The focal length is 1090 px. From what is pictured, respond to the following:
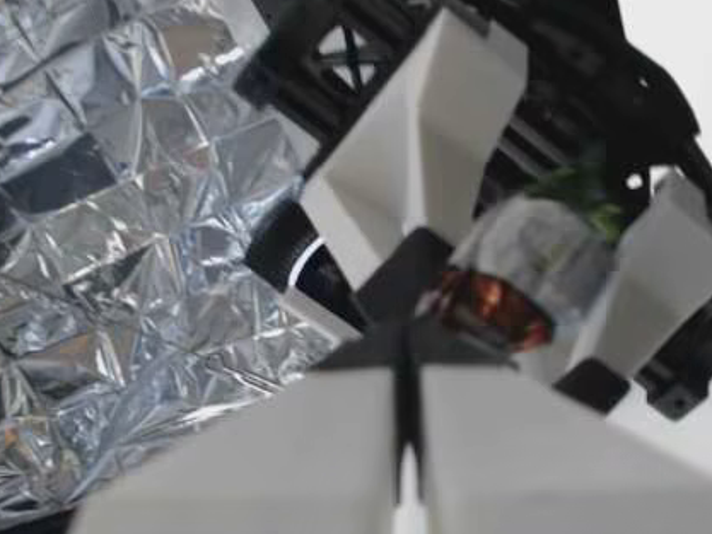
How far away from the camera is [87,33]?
81.8cm

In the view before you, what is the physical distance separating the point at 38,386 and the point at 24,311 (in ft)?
0.22

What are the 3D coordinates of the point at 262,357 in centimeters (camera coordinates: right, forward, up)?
(-7.8, 91.1, -7.5)

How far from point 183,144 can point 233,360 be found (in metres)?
0.19

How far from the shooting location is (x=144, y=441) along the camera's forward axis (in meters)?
0.94

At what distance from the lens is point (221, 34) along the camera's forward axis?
2.681 ft

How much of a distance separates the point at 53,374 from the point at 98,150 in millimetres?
199

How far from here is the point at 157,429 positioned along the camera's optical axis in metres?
0.94

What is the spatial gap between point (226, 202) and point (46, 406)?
24.2 centimetres

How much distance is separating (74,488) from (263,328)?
22.9 centimetres

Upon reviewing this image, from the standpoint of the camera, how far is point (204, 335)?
0.90 metres

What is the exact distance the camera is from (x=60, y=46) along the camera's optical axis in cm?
82.2

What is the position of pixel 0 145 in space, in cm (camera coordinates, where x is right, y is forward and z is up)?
(-27.0, 85.0, 9.2)

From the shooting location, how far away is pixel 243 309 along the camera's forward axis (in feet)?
2.94

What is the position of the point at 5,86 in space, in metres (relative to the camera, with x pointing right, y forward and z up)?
(-0.261, 0.833, 0.135)

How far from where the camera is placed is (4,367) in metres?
0.92

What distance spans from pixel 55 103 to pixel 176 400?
26.3cm

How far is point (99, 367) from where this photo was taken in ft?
3.01
